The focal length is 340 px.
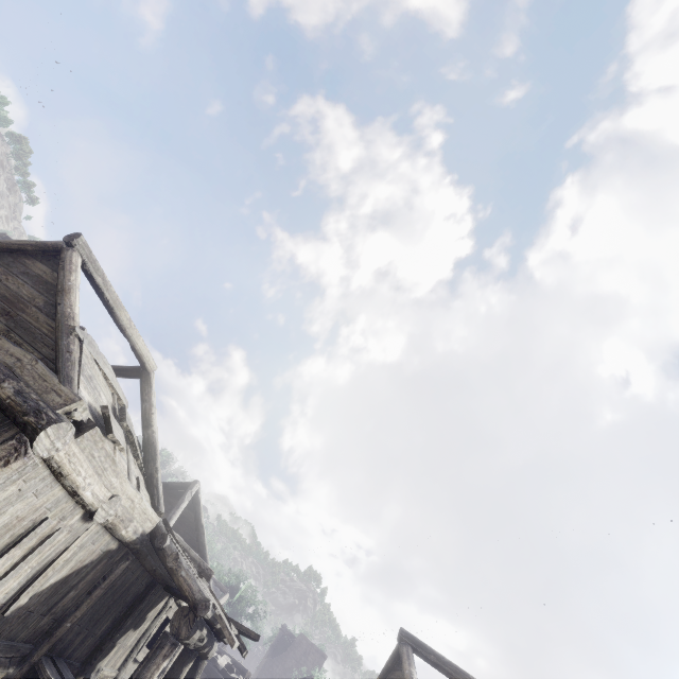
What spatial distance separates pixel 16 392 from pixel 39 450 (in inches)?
44.4

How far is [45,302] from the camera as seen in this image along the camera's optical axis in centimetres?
732

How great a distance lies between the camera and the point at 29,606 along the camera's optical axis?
6.25 m

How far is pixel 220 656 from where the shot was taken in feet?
72.6

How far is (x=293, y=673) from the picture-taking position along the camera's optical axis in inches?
1422

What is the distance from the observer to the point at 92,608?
790 cm

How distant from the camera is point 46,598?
21.5 feet

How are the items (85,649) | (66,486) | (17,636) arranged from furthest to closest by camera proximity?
(85,649), (17,636), (66,486)

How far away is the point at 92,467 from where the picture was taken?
6207mm

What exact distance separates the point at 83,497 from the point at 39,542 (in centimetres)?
88

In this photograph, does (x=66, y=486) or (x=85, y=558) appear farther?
(x=85, y=558)

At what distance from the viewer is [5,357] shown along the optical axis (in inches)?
239

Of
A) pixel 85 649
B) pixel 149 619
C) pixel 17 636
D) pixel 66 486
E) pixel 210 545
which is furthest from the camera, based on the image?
pixel 210 545

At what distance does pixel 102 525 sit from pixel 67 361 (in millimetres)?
3577

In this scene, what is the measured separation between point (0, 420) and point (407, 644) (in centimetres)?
1344

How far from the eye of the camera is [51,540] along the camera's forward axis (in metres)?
6.04

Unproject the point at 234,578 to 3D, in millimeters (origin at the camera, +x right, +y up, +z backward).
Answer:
(-11976, -27417, -38906)

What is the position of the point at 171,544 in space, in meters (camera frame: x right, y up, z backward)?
(-4.26, -5.21, -8.61)

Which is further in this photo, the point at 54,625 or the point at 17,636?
the point at 54,625

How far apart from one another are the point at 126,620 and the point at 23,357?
782 centimetres

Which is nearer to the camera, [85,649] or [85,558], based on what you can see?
[85,558]

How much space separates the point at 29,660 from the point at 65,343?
20.8 ft

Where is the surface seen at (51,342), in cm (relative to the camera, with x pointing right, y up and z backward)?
(-559, -5, -659)
